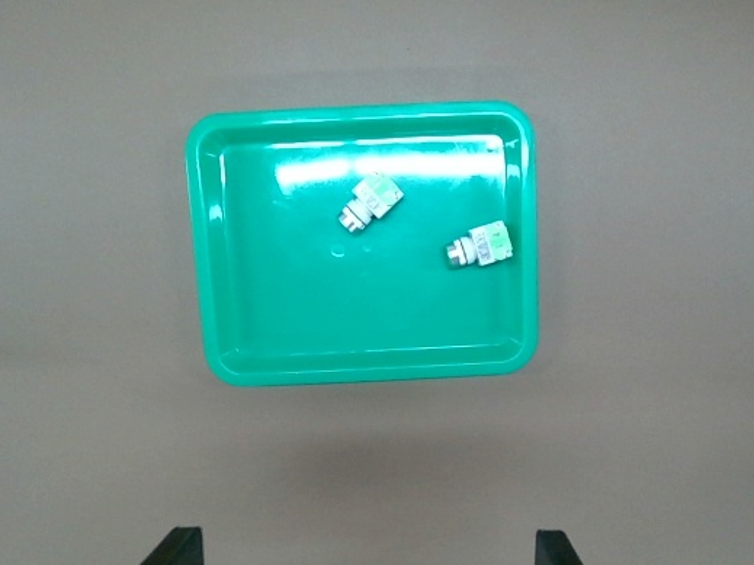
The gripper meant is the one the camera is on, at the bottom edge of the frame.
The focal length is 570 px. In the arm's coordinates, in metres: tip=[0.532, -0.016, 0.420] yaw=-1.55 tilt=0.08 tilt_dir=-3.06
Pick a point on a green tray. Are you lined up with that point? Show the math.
Green tray: at (307, 301)
Going straight down, the gripper lands at: (395, 319)
Error right in the picture ≈ -0.090 m
Error up in the picture ≈ 0.021 m
Picture right, in the arm's axes = (cos(yaw), sin(yaw)) = (cos(-1.55), sin(-1.55)) = (0.021, -1.000)
Picture up, in the arm's axes = (-sin(yaw), cos(yaw)) = (1.000, 0.021)
Move = error right × picture right + error up × picture up = -0.090 × (0.021, -1.000) + 0.021 × (1.000, 0.021) = (0.019, 0.090) m
New position = tip + move = (0.532, -0.016) + (0.019, 0.090) = (0.551, 0.074) m
Length of the move = √(0.019² + 0.090²) = 0.092 m
Lined up (within 0.02 m)? 0.092 ≥ 0.02, so no
